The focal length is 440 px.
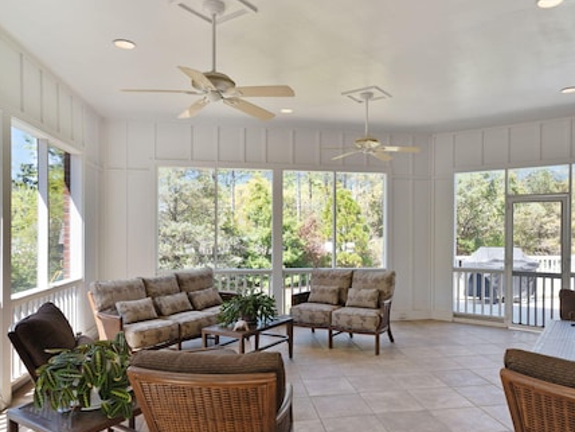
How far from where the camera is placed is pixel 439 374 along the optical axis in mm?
4340

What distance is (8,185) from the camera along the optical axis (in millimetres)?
3838

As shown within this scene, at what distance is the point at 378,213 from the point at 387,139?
120 cm

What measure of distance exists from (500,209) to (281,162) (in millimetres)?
3437

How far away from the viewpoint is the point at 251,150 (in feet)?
22.0

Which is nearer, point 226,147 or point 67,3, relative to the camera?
point 67,3

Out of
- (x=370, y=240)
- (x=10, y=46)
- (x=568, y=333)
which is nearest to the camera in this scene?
(x=568, y=333)

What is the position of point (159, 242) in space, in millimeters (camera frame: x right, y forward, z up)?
(-1873, 6515, -403)

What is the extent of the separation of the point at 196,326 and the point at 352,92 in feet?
10.5

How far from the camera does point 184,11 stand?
3218 millimetres

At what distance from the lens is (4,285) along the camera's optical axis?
3741 mm

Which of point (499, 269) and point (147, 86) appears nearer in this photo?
point (147, 86)

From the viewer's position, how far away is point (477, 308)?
677 cm

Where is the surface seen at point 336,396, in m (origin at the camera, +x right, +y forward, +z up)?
(0.44, 3.82, -1.61)

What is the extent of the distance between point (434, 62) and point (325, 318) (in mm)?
3203

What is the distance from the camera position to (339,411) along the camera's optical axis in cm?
350

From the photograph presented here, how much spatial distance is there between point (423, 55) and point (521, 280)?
411 centimetres

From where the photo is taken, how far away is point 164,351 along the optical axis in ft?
6.69

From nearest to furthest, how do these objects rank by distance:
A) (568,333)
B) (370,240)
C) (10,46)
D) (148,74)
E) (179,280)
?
(568,333), (10,46), (148,74), (179,280), (370,240)

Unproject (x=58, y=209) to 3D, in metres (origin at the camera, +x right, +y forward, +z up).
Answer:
(-2.62, 5.17, 0.07)

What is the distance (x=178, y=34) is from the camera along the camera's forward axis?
3.60 metres

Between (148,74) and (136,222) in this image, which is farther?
(136,222)

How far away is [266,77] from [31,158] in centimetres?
250
